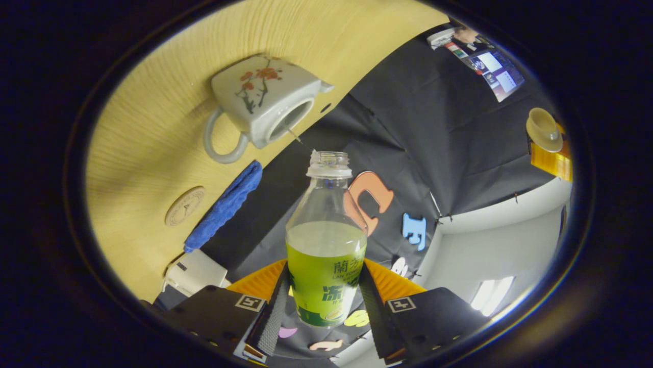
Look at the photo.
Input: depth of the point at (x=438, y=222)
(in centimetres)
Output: 133.9cm
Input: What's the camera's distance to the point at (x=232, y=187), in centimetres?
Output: 34.0cm
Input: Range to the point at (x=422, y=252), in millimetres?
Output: 1138mm
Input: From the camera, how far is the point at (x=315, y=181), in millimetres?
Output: 118mm
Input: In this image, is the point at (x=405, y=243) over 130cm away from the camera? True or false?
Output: False
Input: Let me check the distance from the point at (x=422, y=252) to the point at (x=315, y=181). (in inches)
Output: 57.5in
